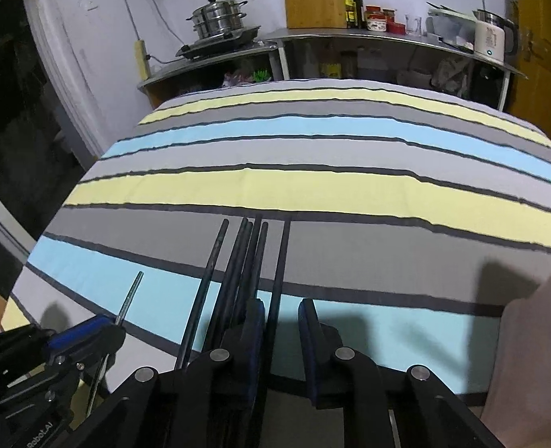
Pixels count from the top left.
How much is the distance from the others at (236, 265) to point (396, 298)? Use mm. Estimated: 94 mm.
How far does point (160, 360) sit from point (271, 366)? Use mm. It comes to 66 mm.
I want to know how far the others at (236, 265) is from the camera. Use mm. It's about 148 mm away.
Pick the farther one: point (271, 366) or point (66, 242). Point (66, 242) is deeper.
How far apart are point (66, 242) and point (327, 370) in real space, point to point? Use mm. The distance is about 295 mm.
